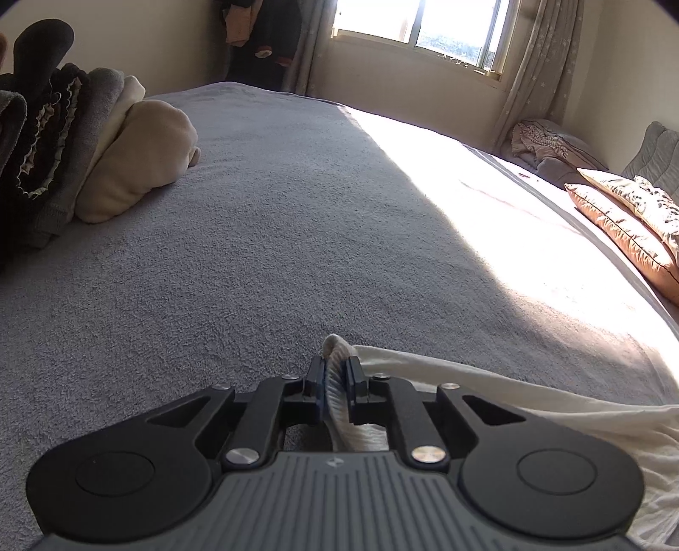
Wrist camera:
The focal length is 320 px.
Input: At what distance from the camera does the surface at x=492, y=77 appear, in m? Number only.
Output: 1.716
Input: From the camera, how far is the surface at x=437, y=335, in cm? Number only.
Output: 20.9
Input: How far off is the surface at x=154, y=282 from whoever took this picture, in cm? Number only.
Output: 19.1
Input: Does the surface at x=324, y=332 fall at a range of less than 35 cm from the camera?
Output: Yes
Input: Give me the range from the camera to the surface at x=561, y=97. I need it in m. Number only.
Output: 1.565
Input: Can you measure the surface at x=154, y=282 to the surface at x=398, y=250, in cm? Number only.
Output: 21.1
